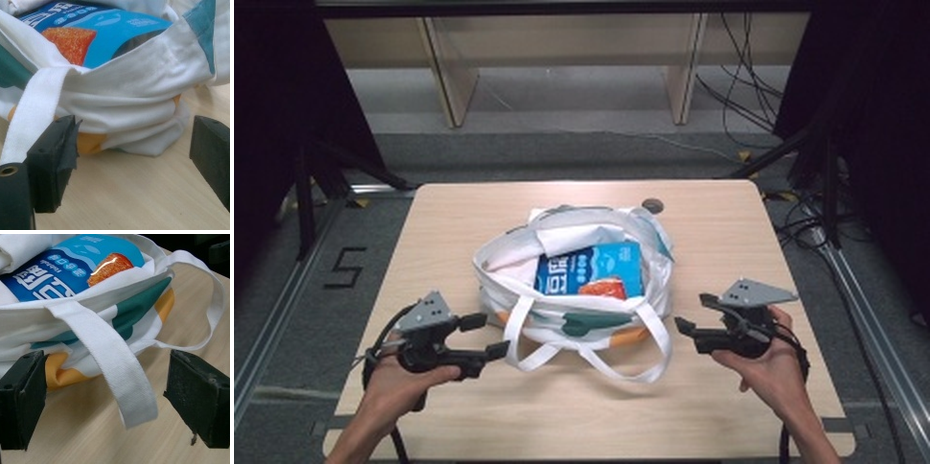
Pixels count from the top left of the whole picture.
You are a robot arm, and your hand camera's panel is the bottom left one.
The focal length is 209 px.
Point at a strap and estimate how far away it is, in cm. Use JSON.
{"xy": [113, 358], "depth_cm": 11.9}
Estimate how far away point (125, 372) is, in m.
0.118
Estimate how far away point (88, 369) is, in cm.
18.6
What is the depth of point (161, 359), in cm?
29.0
